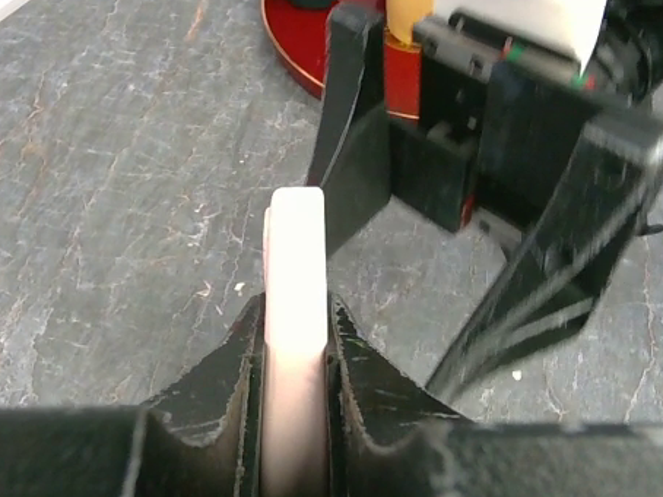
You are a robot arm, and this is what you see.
the spot at 257,268 depth value: 42 centimetres.
farthest of the spot at 647,35 and the spot at 405,91: The spot at 405,91.
closest to lens, the spot at 395,347 or the spot at 232,9: The spot at 395,347.
Euclidean the spot at 232,9–the spot at 257,268: 31 centimetres.
point-to-point distance the spot at 647,35–the spot at 555,336: 12 centimetres.
the spot at 395,347–the spot at 405,91 distance: 26 centimetres.
the spot at 542,238 camera depth: 19 centimetres.
the spot at 555,336 observed depth: 22 centimetres.
